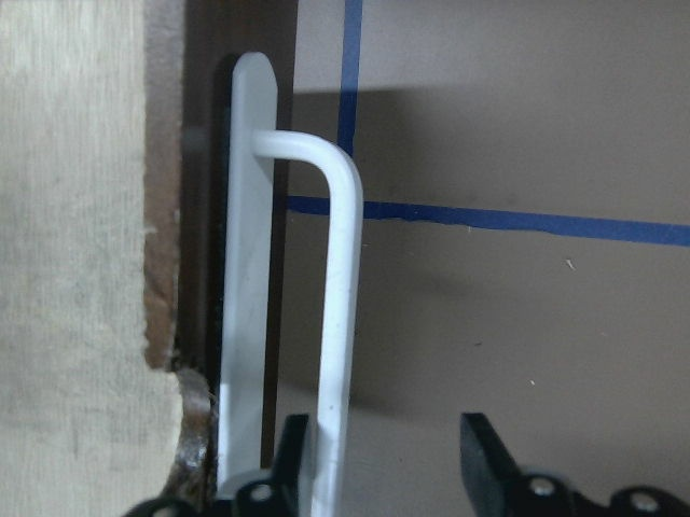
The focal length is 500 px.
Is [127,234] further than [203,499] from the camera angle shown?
Yes

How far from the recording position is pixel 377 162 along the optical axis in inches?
10.92

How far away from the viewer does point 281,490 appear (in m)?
0.11

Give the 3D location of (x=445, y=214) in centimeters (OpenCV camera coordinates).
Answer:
(5.1, -2.2, 26.9)

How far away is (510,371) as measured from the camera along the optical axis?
0.874ft

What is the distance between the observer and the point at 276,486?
0.11m

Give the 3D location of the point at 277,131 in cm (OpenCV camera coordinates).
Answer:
(-2.1, -3.5, 14.0)

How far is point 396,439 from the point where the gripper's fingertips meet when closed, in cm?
14.1

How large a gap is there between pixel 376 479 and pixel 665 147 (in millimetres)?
237

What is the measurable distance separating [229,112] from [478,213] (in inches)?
6.57

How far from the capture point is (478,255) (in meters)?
0.27

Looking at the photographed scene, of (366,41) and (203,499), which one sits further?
(366,41)

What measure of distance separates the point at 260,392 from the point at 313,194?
15.5 cm

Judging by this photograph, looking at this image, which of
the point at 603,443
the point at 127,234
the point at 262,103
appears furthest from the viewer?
the point at 603,443

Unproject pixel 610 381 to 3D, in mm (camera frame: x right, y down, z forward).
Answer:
(131, 64, 252)

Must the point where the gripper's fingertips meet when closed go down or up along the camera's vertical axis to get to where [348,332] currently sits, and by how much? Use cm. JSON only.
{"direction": "up", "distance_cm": 3.8}

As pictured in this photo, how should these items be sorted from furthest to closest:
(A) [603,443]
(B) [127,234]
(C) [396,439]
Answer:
(C) [396,439] > (A) [603,443] > (B) [127,234]

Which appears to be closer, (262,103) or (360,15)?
(262,103)

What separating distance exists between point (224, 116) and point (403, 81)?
0.537 ft

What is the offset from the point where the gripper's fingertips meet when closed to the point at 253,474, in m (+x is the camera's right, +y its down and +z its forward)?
(-0.042, 0.011, 0.001)

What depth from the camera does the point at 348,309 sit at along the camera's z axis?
5.57 inches

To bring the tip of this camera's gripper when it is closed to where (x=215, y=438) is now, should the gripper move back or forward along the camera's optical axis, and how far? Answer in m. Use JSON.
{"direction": "back", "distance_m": 0.020}

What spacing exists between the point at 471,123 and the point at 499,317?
103 mm

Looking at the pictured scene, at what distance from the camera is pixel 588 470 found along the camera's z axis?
259 mm

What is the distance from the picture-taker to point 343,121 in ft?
0.92

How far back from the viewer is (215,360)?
0.14 meters

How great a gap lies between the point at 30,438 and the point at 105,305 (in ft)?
0.24
